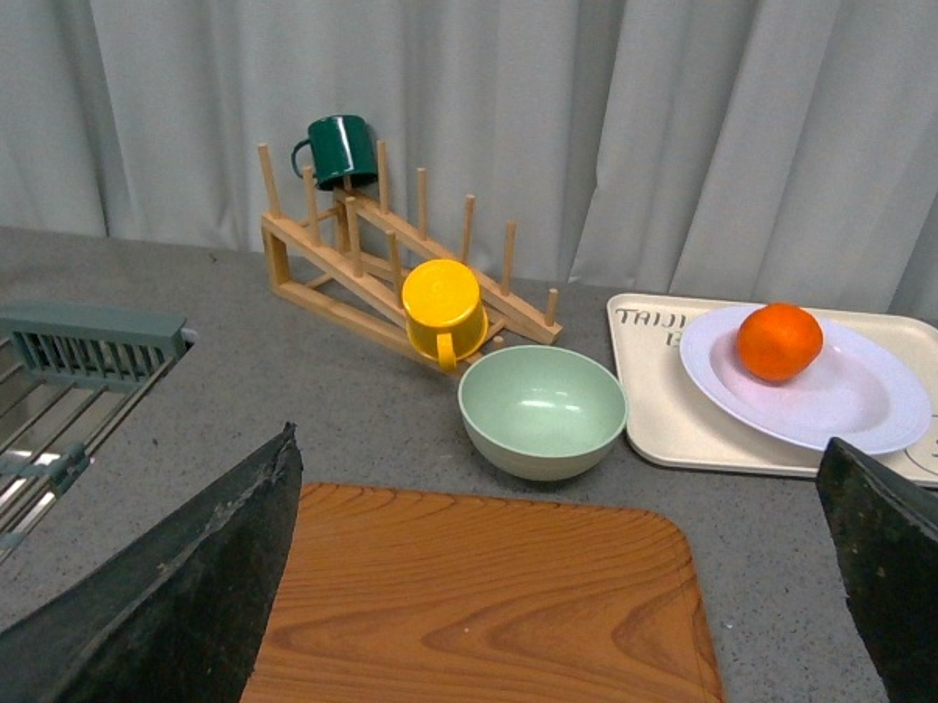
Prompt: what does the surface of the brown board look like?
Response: it has a wood grain pattern with darker curved streaks running across it.

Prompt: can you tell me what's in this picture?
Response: a grey tabletop in front of a pale curtain holds a wooden peg rack with a green mug and a yellow mug, a light green bowl, a brown wooden board, a grey-green rack at the left, and a cream tray with a plate and a round orange object, with dark gripper fingers at the bottom edges.

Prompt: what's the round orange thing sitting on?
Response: a pale white plate

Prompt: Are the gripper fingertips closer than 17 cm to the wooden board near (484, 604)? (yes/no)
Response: no

